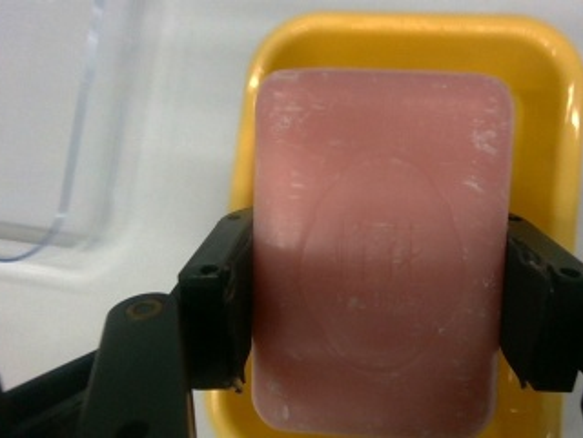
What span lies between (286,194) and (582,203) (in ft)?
0.354

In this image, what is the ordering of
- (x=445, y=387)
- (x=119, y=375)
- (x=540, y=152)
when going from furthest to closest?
(x=540, y=152)
(x=445, y=387)
(x=119, y=375)

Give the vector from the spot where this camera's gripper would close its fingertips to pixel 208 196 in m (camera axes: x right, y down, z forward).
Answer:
(-0.052, -0.015, 0.048)

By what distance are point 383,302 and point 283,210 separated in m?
0.027

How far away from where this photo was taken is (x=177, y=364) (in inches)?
2.17

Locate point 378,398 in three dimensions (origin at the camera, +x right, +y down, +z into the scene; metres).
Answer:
(0.017, 0.035, 0.076)

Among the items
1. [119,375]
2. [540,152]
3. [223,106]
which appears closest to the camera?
[119,375]

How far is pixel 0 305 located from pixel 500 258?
0.644ft

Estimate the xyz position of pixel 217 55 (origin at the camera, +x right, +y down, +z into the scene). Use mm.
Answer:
(-29, -66, 163)

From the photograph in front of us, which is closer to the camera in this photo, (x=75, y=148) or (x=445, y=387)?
(x=445, y=387)

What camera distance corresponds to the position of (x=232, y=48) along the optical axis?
0.529ft

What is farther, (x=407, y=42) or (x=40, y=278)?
(x=40, y=278)

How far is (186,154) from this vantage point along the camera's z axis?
162 millimetres

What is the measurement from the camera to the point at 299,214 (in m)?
0.078

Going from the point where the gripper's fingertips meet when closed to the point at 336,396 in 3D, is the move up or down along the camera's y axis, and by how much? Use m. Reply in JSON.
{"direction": "down", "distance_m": 0.029}

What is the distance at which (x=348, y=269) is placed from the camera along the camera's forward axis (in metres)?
0.078

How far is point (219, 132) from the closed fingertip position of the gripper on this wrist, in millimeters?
79

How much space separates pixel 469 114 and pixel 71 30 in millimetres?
180

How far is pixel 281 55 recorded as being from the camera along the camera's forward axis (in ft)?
0.386

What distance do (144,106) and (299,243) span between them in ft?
0.394

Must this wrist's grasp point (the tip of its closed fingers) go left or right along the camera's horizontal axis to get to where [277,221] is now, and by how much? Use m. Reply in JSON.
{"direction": "left", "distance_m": 0.022}

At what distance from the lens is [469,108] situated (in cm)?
7.1

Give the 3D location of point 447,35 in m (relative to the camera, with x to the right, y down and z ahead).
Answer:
(0.043, -0.050, 0.105)

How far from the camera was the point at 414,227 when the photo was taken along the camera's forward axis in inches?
2.91

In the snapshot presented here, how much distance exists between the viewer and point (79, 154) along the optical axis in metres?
0.175

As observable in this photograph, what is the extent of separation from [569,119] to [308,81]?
69 mm

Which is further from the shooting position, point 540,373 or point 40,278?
point 40,278
